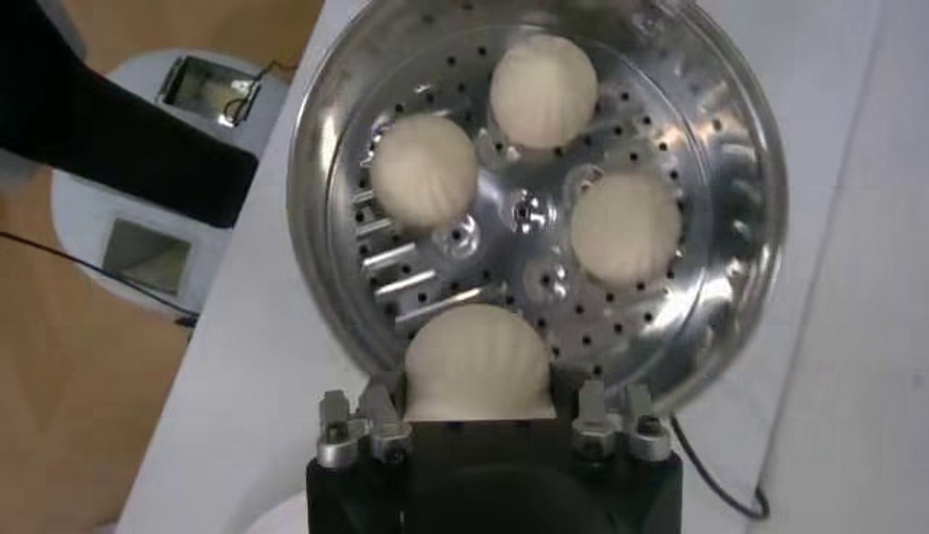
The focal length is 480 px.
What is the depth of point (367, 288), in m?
0.340
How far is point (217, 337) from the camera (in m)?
0.480
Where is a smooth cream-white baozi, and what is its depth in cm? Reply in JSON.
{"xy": [543, 86], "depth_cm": 32.0}
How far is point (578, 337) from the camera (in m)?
0.341
